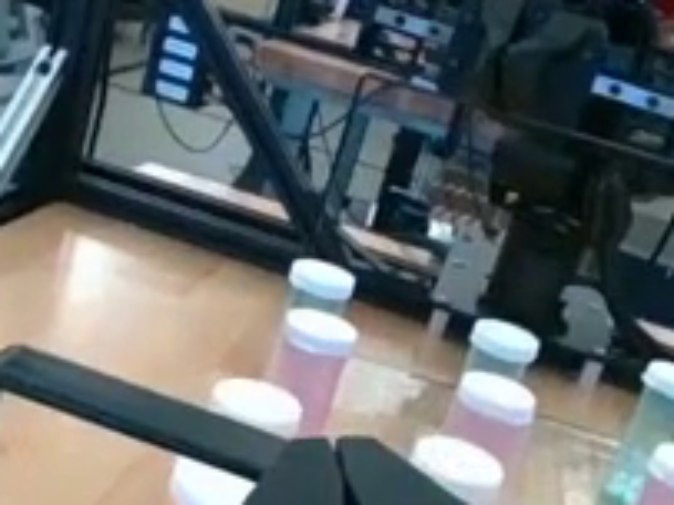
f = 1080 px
Depth reading at pixel column 290, row 250? Around 78.8 centimetres
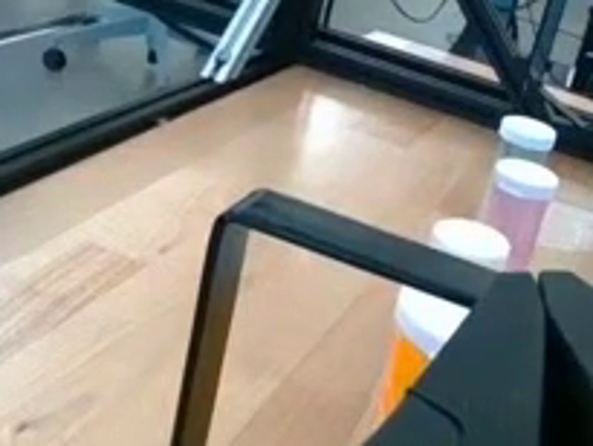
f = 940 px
Depth reading at pixel column 386, row 340? Around 44.4 centimetres
